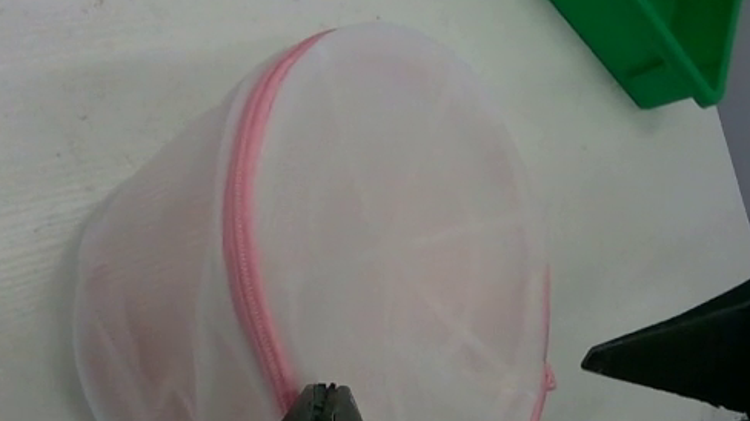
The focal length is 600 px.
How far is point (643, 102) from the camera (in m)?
0.517
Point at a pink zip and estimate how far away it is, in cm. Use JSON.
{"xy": [246, 303], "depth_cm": 14.6}
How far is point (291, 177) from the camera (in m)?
0.179
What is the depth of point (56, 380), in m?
0.249
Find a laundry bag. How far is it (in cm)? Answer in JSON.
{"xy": [335, 229], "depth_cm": 18.2}
